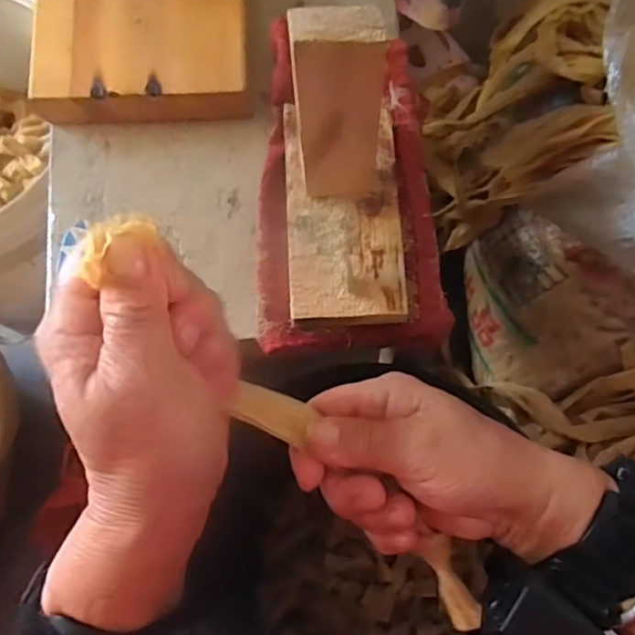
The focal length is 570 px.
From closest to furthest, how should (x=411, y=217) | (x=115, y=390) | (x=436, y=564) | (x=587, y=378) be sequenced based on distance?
1. (x=115, y=390)
2. (x=436, y=564)
3. (x=411, y=217)
4. (x=587, y=378)

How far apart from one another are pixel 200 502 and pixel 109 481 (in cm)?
3.3

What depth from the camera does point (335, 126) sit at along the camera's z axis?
0.309 meters

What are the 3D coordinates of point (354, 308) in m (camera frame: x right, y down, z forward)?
(0.023, -0.004, 0.341)

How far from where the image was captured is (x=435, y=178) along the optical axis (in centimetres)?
70.1

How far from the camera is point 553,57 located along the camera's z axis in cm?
53.5

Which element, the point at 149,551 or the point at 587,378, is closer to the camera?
the point at 149,551

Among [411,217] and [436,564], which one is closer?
[436,564]

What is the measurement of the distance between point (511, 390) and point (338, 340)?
1.124 ft

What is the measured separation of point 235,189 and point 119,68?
10.1 cm

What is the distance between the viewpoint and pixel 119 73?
15.37 inches

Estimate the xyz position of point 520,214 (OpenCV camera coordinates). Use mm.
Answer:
(216, -108, 600)

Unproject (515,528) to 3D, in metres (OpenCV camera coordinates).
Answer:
(0.091, 0.097, 0.248)

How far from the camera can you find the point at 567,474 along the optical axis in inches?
9.40

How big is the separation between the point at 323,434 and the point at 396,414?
1.33 inches

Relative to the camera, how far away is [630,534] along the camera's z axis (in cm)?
23.0

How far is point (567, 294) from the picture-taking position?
22.33 inches

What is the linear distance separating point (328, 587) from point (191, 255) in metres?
0.385

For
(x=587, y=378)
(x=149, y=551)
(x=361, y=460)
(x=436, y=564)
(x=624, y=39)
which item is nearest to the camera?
(x=149, y=551)

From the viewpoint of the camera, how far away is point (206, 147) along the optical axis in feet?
1.322

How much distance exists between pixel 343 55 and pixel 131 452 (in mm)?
192

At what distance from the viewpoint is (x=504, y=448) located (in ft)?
0.766

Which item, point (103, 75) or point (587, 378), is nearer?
point (103, 75)
